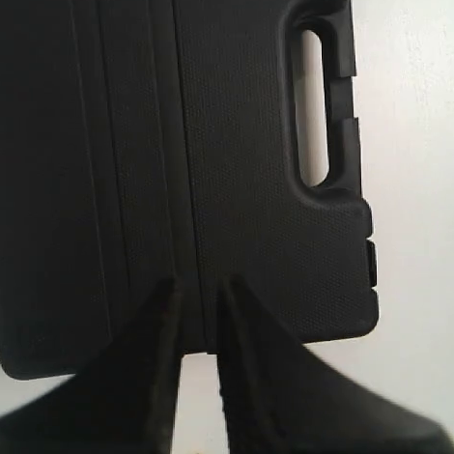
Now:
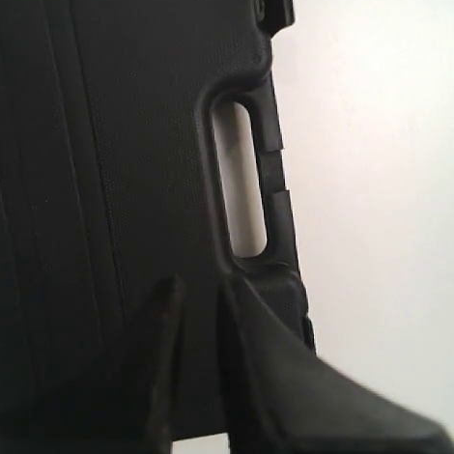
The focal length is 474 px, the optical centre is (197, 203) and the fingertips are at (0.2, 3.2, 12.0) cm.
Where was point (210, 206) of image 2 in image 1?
[285, 138]
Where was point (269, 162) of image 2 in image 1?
[339, 88]
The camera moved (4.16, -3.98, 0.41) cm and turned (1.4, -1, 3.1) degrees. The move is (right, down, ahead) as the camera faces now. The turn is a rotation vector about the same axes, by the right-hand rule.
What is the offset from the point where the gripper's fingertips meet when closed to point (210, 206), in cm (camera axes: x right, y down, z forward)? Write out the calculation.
Same point in image 1: (285, 138)
Lens distortion: small
Corrected for the turn = (285, 138) rotated by (-1.4, 1, -3.1) degrees = (290, 145)
Disparity in x = 290 − 210 = 80 px
Pixels from centre = 290 − 197 = 93 px
Depth = (focal length × move right − pixels from centre × move ahead) / disparity = (474 × 4.16 − 93 × 0.41) / 80 = (1971.84 − 38.13) / 80 = 1933.71 / 80 = 24.2 cm
Right of the camera = (x − centre x) × depth / focal length = (210 − 197) × 24.2 / 474 = 0.7 cm
Down from the camera = (y − centre y) × depth / focal length = (206 − 203) × 24.2 / 474 = 0.2 cm
Offset = (right, down, depth) − fingertips = (0.7, 0.2, 24.2) − (0.2, 3.2, 12.0) = (0.5, -3.0, 12.2) cm
Between the fingers? no
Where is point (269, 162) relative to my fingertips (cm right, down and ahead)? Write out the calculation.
Same point in image 1: (339, 88)
Lens distortion: small
Corrected for the turn = (339, 88) rotated by (-1.4, 1, -3.1) degrees = (341, 92)
Disparity in x = 341 − 269 = 72 px
Pixels from centre = 341 − 197 = 144 px
Depth = (focal length × move right − pixels from centre × move ahead) / disparity = (474 × 4.16 − 144 × 0.41) / 72 = (1971.84 − 59.04) / 72 = 1912.8 / 72 = 26.6 cm
Right of the camera = (x − centre x) × depth / focal length = (269 − 197) × 26.6 / 474 = 4.0 cm
Down from the camera = (y − centre y) × depth / focal length = (162 − 203) × 26.6 / 474 = -2.3 cm
Offset = (right, down, depth) − fingertips = (4.0, -2.3, 26.6) − (0.2, 3.2, 12.0) = (3.8, -5.5, 14.6) cm
Between the fingers? no
